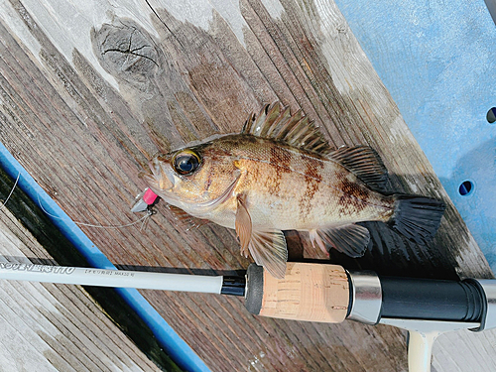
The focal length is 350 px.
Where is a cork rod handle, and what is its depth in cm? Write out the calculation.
Pixel: (300, 293)
Endpoints: (247, 292), (349, 294)
Apparent size = √((349 - 247)² + (294 - 292)²) = 102 px
True size ≈ 5.2 cm
Depth = focal length × true size / apparent size = 350 × 5.2 / 102 = 17.8 cm
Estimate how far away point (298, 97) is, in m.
0.20
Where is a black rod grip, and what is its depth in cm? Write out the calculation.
Pixel: (432, 300)
Endpoints: (382, 296), (483, 303)
Apparent size = √((483 - 382)² + (303 - 296)²) = 101 px
True size ≈ 5.1 cm
Depth = focal length × true size / apparent size = 350 × 5.1 / 101 = 17.7 cm
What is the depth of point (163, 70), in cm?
18.9
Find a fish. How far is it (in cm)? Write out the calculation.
Pixel: (288, 188)
Endpoints: (151, 165), (442, 212)
Apparent size = √((442 - 151)² + (212 - 165)²) = 295 px
True size ≈ 14.9 cm
Depth = focal length × true size / apparent size = 350 × 14.9 / 295 = 17.7 cm
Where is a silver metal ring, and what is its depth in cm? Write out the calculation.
Pixel: (365, 298)
Endpoints: (362, 271), (367, 323)
Apparent size = √((367 - 362)² + (323 - 271)²) = 52 px
True size ≈ 2.6 cm
Depth = focal length × true size / apparent size = 350 × 2.6 / 52 = 17.5 cm
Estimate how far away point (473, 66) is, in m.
0.20
